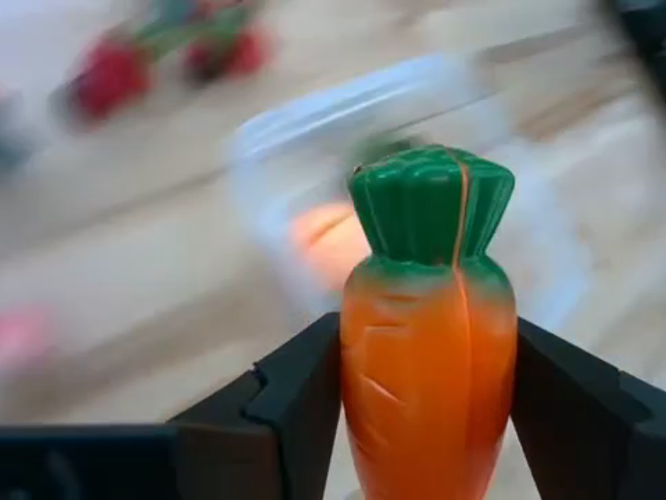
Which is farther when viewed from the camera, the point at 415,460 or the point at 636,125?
the point at 636,125

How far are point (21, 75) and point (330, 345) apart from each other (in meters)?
0.222

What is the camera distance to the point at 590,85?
1.441 ft

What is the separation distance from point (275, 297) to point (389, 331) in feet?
0.572

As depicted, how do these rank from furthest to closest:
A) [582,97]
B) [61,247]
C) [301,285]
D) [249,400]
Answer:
[582,97]
[301,285]
[61,247]
[249,400]

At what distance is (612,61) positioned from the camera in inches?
18.55

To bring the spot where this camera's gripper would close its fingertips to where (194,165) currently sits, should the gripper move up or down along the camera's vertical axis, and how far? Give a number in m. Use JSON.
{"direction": "up", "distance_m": 0.065}

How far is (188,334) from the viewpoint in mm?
227

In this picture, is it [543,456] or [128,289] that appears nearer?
[543,456]

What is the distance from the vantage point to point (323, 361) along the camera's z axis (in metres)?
0.081

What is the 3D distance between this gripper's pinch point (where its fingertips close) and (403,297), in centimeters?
3.1

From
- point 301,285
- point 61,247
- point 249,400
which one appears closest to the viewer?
point 249,400

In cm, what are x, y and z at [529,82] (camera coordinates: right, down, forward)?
(17.9, -15.3, 39.4)

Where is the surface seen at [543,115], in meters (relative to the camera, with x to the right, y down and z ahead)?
(0.191, -0.122, 0.392)

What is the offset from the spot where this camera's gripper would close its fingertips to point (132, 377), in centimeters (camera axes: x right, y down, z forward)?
(-11.2, 3.7, 10.6)

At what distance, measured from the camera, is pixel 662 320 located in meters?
0.399

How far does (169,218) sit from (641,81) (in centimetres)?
54.3

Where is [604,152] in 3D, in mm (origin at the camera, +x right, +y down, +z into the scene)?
(270, -98, 422)

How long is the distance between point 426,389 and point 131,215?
19.4cm

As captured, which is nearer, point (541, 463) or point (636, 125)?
point (541, 463)

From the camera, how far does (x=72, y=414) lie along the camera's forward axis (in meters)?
0.201

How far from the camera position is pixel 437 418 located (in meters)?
0.079

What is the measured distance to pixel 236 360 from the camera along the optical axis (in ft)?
0.766

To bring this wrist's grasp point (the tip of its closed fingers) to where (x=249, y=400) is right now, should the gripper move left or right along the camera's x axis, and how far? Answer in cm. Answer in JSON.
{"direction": "left", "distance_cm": 3.3}

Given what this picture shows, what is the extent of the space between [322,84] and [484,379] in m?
0.256

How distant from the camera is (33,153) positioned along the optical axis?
219mm

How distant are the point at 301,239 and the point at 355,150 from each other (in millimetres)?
74
